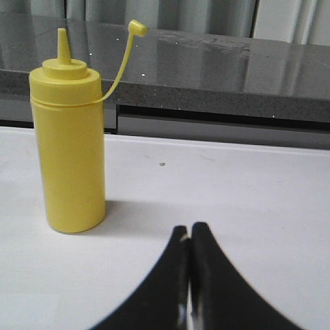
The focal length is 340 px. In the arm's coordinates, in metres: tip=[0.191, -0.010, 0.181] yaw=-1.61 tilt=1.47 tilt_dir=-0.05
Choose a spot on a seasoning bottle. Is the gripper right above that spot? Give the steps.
Seasoning bottle: at (69, 147)
Spot straight below the gripper: (199, 250)
Gap right in the picture ≈ -0.111 m
Gap up in the picture ≈ 0.192 m
Picture right, in the arm's axes = (cos(yaw), sin(yaw)) = (cos(-1.61), sin(-1.61)) = (-0.039, -0.999)
Picture up, in the arm's axes = (-sin(yaw), cos(yaw)) = (0.999, -0.039)
Move = gap right * picture right + gap up * picture up = -0.111 * (-0.039, -0.999) + 0.192 * (0.999, -0.039) = (0.196, 0.103) m
Goal = tip + move = (0.191, -0.010) + (0.196, 0.103) = (0.387, 0.093) m
Distance to move = sqrt(0.196^2 + 0.103^2) = 0.221 m
Lined up (within 0.02 m)? 0.221 >= 0.02, so no
